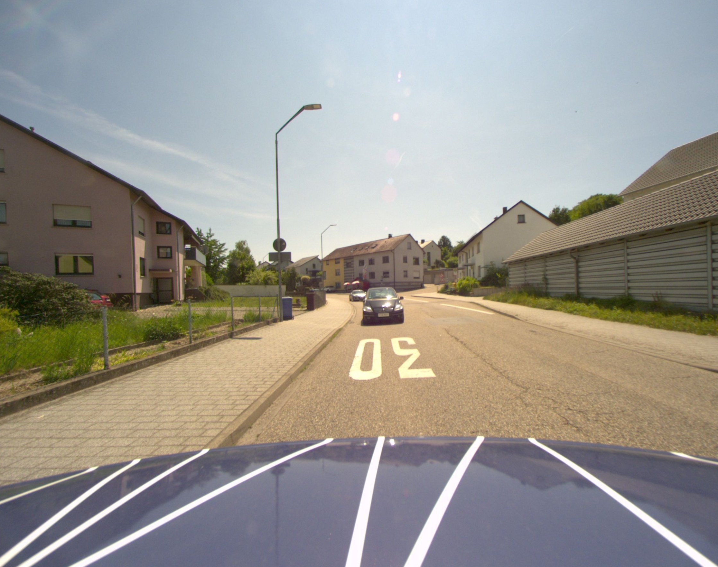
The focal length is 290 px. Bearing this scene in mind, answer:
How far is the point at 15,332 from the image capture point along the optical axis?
680 cm

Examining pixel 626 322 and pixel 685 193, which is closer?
pixel 626 322

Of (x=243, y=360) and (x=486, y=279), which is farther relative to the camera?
(x=486, y=279)

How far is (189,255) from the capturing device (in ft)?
89.8

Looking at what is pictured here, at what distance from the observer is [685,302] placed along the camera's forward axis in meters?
7.93

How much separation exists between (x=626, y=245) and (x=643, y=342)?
5.44 m

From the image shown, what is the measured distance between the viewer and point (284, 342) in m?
8.67

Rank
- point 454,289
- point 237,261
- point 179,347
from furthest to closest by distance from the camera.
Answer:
point 237,261, point 454,289, point 179,347

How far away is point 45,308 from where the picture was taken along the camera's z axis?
8.27 m

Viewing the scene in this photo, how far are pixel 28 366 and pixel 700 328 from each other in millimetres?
14238

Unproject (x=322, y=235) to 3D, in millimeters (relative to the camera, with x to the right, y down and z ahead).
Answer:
(-4334, -6100, 37827)

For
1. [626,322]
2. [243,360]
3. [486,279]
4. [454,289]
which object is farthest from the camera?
[454,289]

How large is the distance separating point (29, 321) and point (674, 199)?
20657mm

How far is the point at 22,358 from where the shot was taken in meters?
5.81

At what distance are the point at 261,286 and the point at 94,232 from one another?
24513mm

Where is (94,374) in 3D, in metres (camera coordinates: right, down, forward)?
(-4.36, 1.52, 5.24)

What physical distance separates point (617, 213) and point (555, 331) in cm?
896

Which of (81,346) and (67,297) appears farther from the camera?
(67,297)

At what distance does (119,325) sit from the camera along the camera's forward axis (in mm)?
8964

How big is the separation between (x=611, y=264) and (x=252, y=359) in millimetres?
13180

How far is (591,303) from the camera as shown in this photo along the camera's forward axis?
11730 mm

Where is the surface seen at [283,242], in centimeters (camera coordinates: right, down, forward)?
(-320, -178, 1319)

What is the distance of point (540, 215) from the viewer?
29797 millimetres
